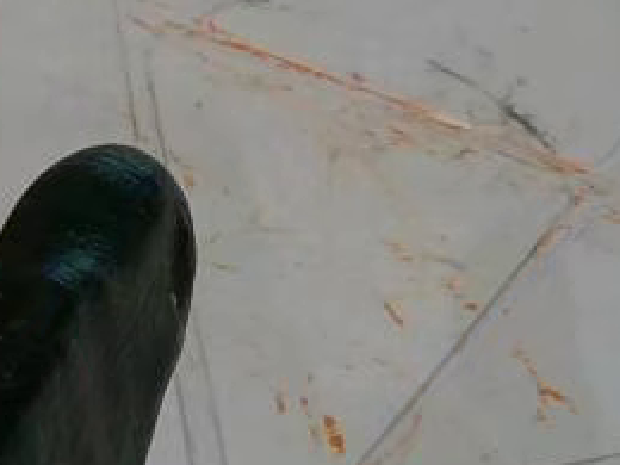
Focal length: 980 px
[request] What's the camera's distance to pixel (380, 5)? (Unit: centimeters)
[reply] 26.0
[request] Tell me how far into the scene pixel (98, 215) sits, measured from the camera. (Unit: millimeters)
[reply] 89
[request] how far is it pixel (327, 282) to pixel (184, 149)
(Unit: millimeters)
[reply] 48
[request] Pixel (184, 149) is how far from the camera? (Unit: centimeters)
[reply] 21.1
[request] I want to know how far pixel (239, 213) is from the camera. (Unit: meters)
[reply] 0.197
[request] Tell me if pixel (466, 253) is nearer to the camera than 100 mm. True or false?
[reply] false
